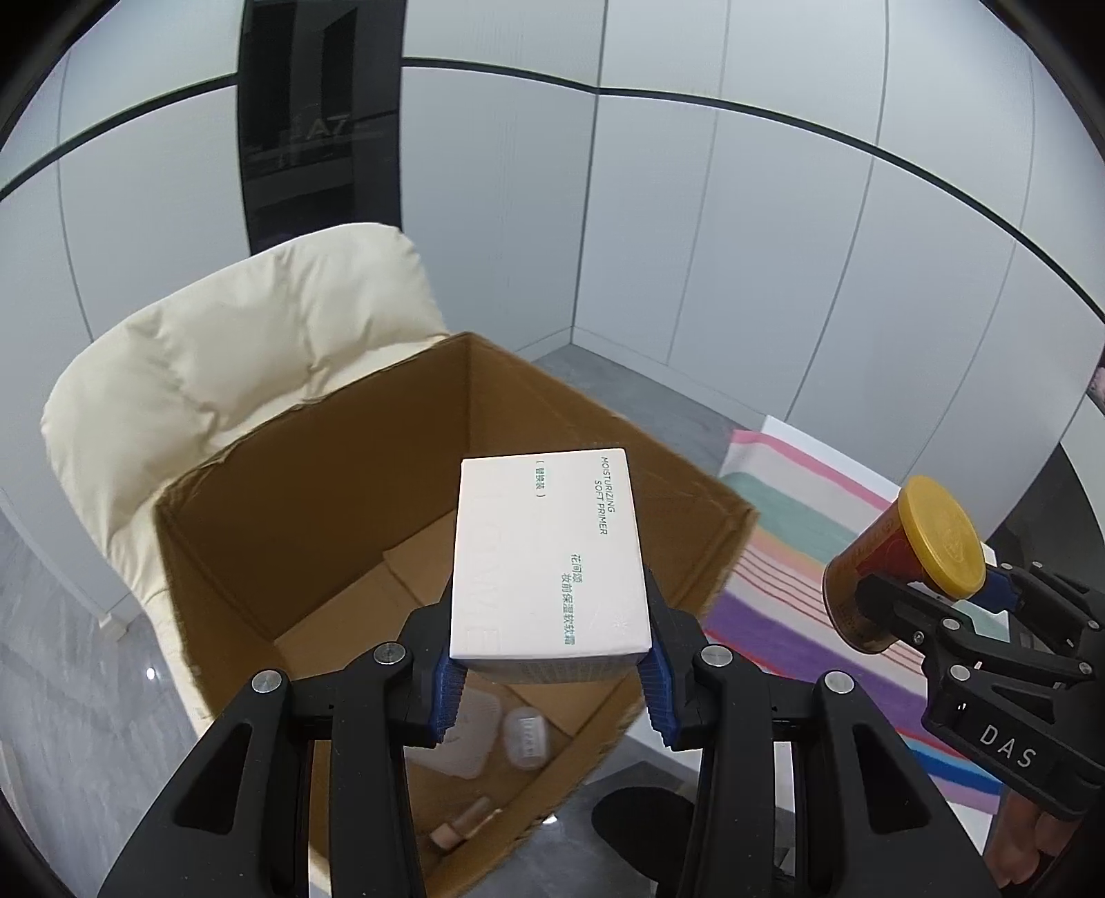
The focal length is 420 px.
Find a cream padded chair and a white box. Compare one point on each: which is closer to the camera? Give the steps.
Cream padded chair: pixel (228, 374), depth ≈ 35.1 cm
White box: pixel (550, 560), depth ≈ 9.0 cm
Depths: 9.0 < 35.1
Closer: white box
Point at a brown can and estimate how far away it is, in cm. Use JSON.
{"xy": [898, 574], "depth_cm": 11.4}
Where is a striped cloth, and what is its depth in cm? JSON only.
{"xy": [795, 553], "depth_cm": 42.5}
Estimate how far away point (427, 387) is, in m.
0.346
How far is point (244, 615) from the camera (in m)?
0.285
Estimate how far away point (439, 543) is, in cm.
44.4
